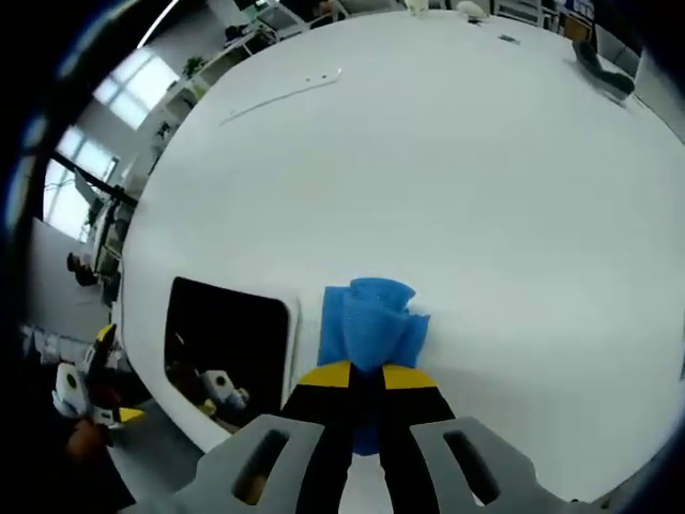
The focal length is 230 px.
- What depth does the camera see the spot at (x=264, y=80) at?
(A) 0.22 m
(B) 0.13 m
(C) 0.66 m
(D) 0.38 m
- D
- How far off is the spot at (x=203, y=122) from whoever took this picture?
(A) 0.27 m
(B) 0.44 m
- B
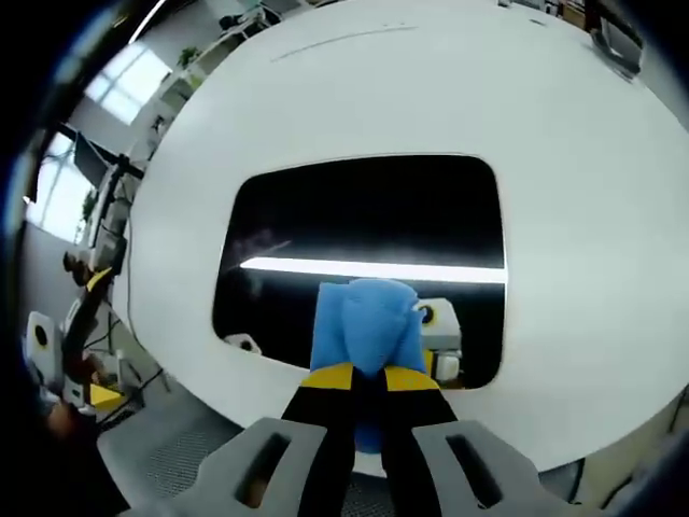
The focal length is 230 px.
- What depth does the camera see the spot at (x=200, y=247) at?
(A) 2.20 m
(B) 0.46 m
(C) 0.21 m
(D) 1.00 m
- C
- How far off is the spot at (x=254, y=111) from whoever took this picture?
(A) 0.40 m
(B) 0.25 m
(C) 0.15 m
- B
